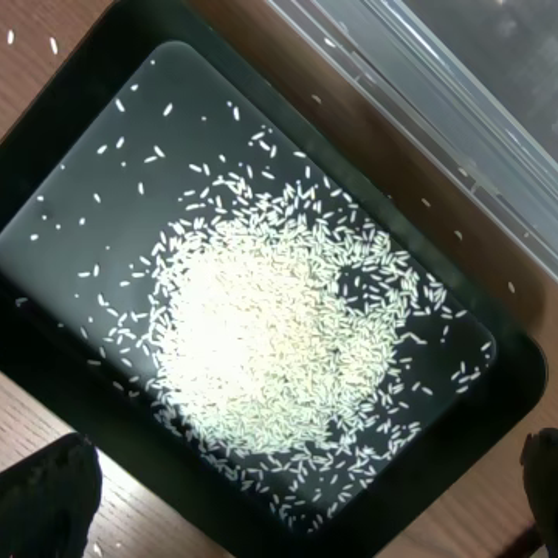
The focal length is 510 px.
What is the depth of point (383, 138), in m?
0.26
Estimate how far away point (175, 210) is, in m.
0.27
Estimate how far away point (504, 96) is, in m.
0.26
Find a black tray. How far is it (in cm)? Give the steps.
Pixel: (30, 351)
Edge pixels: (19, 123), (426, 507)
Span in the image = √((426 − 19)² + (507 − 123)²) = 560 px
Real span ≈ 27.9 cm
Distance = focal length × real span / span in the image = 510 × 27.9 / 560 = 25.4 cm
